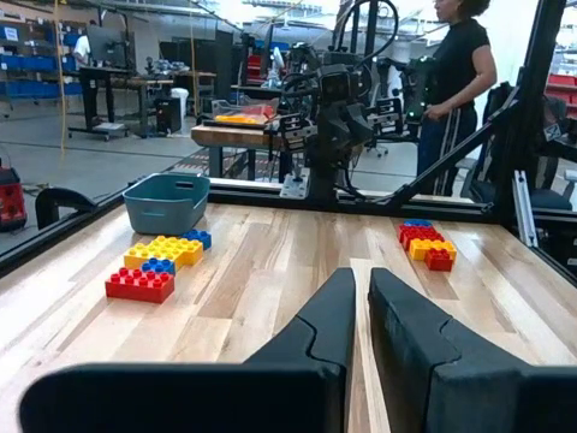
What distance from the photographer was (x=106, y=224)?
2.115ft

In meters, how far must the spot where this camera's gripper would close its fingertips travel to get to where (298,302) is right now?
0.351

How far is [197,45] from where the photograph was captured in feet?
15.779

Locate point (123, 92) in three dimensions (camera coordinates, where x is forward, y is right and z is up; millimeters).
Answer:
(5369, -2154, 1638)

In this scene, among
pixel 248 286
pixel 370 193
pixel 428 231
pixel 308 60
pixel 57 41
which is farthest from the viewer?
pixel 57 41

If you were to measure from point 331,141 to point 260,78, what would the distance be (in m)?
2.735

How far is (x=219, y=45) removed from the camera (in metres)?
4.667

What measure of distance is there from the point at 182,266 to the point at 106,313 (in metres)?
0.120

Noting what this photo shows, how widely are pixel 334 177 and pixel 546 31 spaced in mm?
446

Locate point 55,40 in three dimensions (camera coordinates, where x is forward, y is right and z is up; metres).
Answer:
(4.780, -2.663, 2.033)

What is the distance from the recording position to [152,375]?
0.115 ft

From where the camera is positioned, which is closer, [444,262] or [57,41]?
[444,262]

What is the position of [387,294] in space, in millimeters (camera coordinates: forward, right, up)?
(85, 22, -17)

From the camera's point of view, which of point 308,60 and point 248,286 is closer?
point 248,286

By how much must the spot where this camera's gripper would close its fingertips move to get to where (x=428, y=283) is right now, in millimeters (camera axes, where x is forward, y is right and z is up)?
(392, 164, -68)

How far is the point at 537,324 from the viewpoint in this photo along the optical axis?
417 mm

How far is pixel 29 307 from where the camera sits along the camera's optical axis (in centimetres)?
42.4

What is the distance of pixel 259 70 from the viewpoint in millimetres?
3263

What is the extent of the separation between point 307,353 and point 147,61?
5555 millimetres

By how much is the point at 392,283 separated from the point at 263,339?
1.031 ft

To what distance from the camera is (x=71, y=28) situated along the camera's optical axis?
15.885 feet

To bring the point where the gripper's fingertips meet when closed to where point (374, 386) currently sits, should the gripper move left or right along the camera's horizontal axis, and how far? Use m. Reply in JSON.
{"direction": "right", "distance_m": 0.052}

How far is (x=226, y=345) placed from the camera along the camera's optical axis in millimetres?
374

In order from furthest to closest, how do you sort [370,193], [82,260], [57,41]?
1. [57,41]
2. [370,193]
3. [82,260]

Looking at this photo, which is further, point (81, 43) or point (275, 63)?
point (81, 43)

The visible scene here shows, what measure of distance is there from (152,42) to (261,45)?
2.147 meters

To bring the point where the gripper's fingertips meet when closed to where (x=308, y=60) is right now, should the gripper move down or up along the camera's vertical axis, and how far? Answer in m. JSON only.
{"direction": "up", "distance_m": 0.294}
